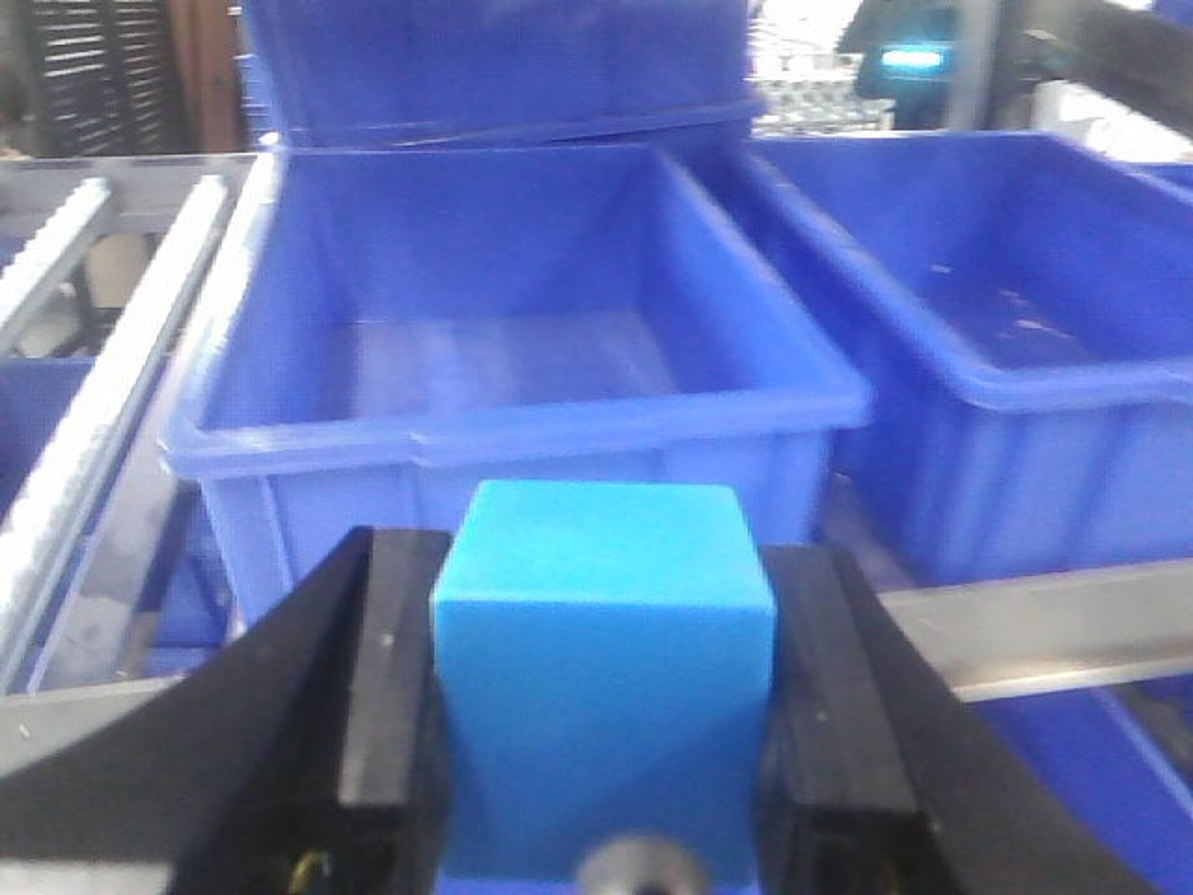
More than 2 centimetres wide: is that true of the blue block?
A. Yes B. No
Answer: A.
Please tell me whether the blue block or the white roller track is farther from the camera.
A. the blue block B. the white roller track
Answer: B.
